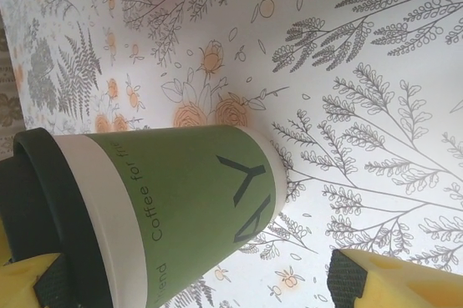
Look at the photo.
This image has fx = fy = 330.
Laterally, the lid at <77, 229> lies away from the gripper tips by 4 cm to the left.
